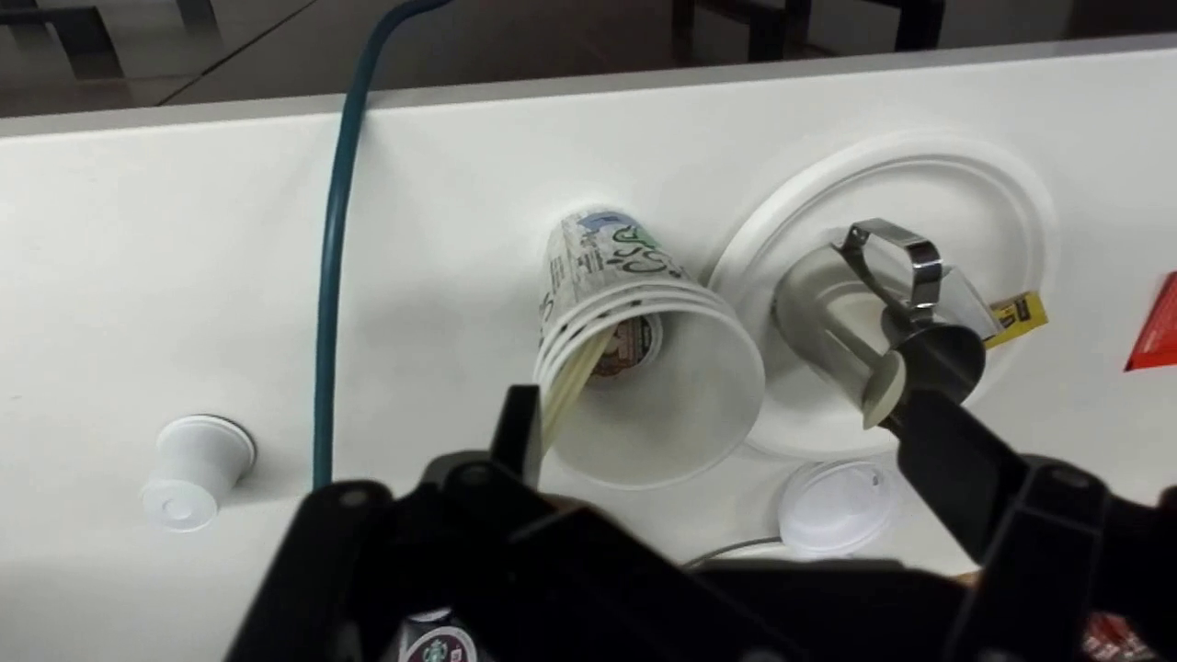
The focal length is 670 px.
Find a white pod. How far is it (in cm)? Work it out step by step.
Location: (197, 468)
Edge pixels: (156, 442), (227, 497)
Size in pixels = √((227 − 156)² + (497 − 442)²) = 90 px
Physical size ≈ 5.1 cm
Depth = focal length × physical size / size in pixels = 670 × 5.1 / 90 = 38.0 cm
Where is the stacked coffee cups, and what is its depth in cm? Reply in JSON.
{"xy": [599, 262], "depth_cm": 28.0}
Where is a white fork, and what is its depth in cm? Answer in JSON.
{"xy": [574, 382], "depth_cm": 24.9}
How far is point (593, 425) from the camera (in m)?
0.290
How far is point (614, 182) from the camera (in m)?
0.346
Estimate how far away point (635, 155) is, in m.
0.341
